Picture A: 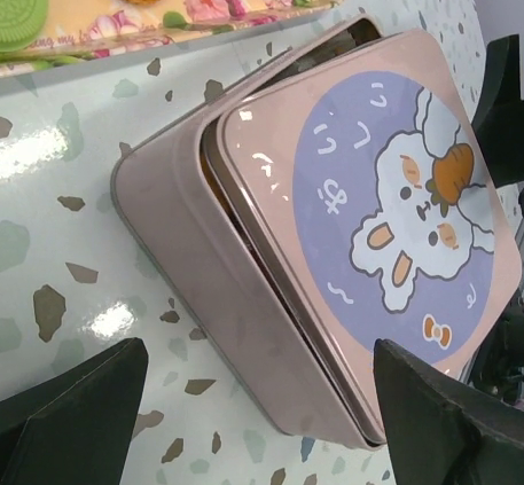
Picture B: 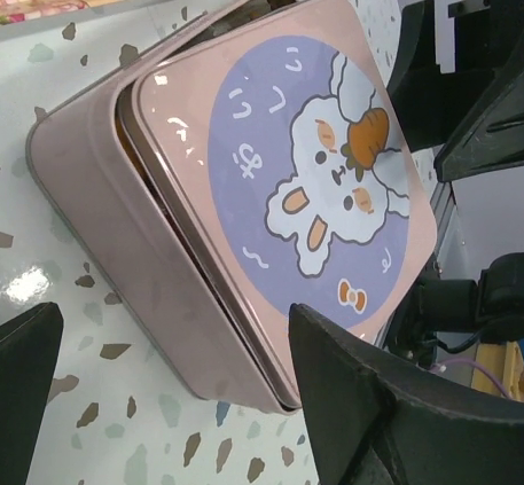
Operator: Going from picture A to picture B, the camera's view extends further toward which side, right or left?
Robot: Right
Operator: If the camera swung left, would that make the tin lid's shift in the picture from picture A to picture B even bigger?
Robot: No
